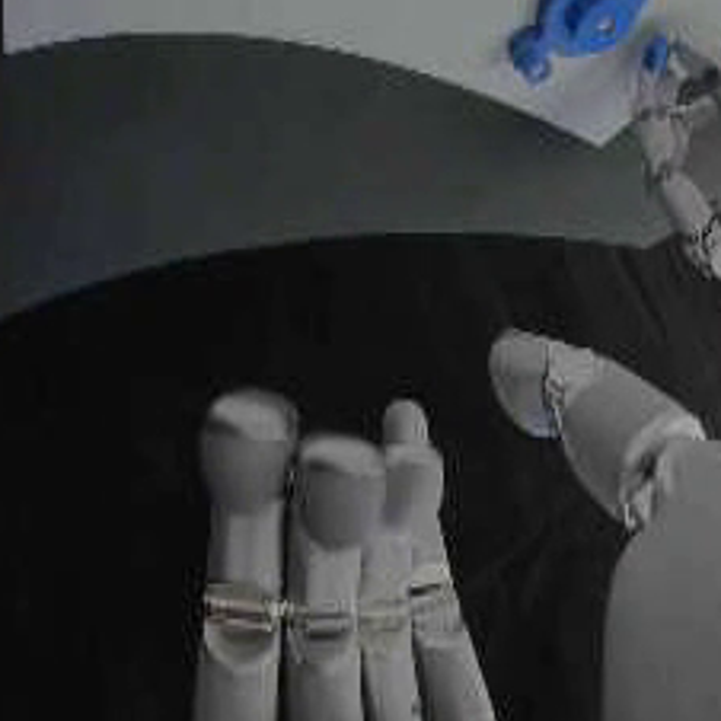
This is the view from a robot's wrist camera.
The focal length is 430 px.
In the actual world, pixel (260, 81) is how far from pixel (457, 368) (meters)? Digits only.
0.60
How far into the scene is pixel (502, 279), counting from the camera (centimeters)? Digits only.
85
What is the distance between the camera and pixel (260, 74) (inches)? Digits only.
8
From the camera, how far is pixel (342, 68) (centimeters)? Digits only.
21
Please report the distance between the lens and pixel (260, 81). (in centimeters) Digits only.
20
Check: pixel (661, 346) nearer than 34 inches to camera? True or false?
False
